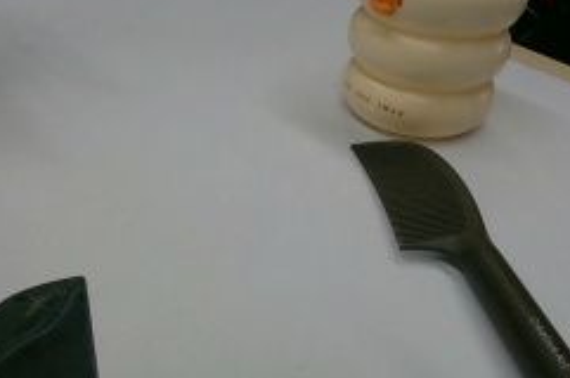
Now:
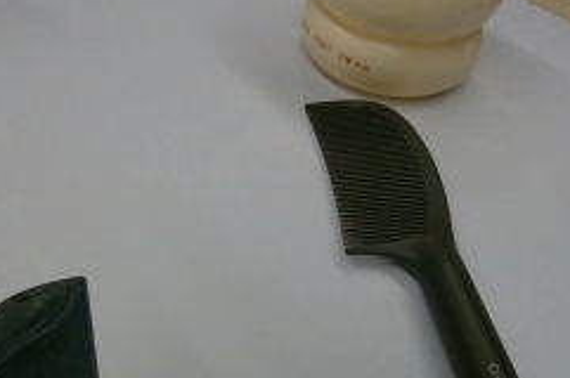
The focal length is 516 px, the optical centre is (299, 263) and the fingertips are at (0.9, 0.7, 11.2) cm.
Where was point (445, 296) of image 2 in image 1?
[486, 274]
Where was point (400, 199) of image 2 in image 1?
[439, 208]
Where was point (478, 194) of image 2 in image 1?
[504, 207]
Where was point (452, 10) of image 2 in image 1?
[468, 65]
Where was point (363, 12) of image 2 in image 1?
[395, 70]
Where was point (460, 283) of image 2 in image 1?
[498, 264]
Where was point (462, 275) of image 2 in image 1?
[498, 259]
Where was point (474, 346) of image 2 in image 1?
[514, 307]
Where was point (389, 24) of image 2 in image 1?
[417, 78]
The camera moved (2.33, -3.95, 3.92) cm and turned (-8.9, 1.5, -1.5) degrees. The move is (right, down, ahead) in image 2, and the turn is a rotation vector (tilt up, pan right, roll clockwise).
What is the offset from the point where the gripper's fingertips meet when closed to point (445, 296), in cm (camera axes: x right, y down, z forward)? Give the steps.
In image 1: (486, 274)
Lens distortion: small
Without the rotation = (486, 274) rotated by (8.9, -1.5, 1.5) degrees = (473, 198)
Parallax in y = 198 - 296 = -98 px
Pixels from centre = 198 - 263 = -65 px
Depth = (focal length × move down - pixels from centre × move ahead) / parallax = (516 × (-3.95) - (-65) × 3.92) / (-98) = (-2038.2 - (-254.8)) / (-98) = -1783.4 / (-98) = 18.2 cm
Right of the camera = (x - centre x) × depth / focal length = (445 - 299) × 18.2 / 516 = 5.1 cm
Down from the camera = (y - centre y) × depth / focal length = (296 - 263) × 18.2 / 516 = 1.2 cm
From the fingertips = (right, down, depth) - fingertips = (5.1, 1.2, 18.2) - (0.9, 0.7, 11.2) = (4.2, 0.5, 7.0) cm
Between the fingers? no
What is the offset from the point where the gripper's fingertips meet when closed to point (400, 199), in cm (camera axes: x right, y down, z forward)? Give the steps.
In image 1: (439, 208)
Lens distortion: small
Without the rotation = (439, 208) rotated by (8.9, -1.5, 1.5) degrees = (431, 129)
Parallax in y = 129 - 199 = -70 px
Pixels from centre = 129 - 263 = -134 px
Depth = (focal length × move down - pixels from centre × move ahead) / parallax = (516 × (-3.95) - (-134) × 3.92) / (-70) = (-2038.2 - (-525.28)) / (-70) = -1512.92 / (-70) = 21.6 cm
Right of the camera = (x - centre x) × depth / focal length = (400 - 299) × 21.6 / 516 = 4.2 cm
Down from the camera = (y - centre y) × depth / focal length = (199 - 263) × 21.6 / 516 = -2.7 cm
From the fingertips = (right, down, depth) - fingertips = (4.2, -2.7, 21.6) - (0.9, 0.7, 11.2) = (3.3, -3.4, 10.4) cm
Between the fingers? no
